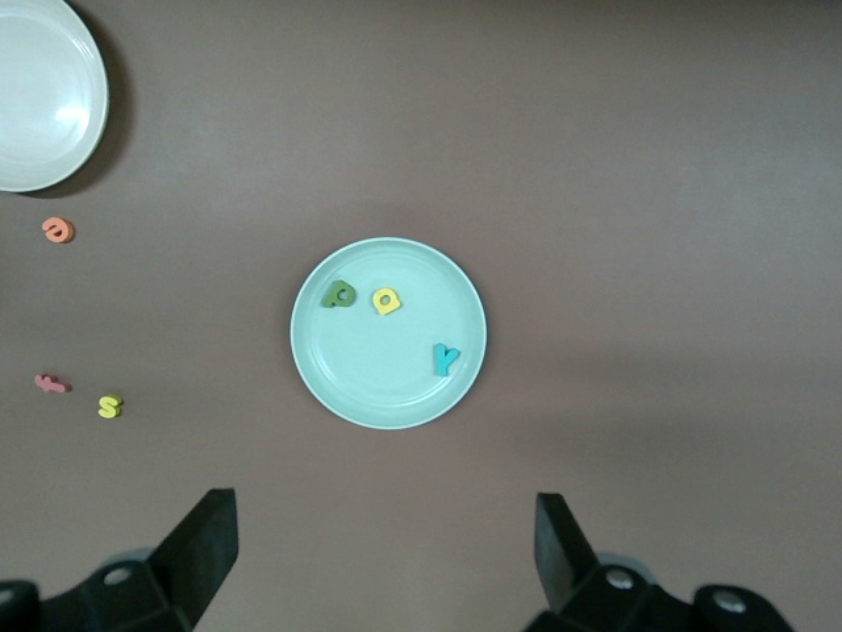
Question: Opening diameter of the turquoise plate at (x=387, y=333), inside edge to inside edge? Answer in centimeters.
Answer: 18.9

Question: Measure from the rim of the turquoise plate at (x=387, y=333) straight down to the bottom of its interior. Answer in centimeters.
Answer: 2.1

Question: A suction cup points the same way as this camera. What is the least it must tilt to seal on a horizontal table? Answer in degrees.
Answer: 9

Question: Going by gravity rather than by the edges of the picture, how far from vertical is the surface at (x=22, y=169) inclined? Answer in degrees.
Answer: 67

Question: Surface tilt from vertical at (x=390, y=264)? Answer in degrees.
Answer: 82

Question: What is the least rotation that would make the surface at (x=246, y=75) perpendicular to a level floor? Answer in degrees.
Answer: 90

